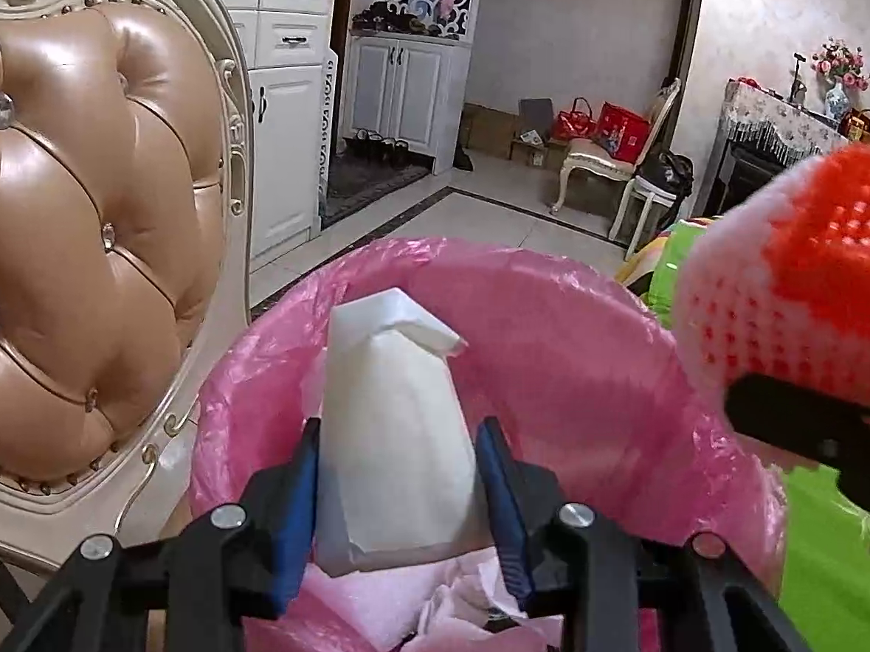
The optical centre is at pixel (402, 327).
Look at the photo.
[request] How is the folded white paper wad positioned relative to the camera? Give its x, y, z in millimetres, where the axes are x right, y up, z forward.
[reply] [-2, -23, 104]
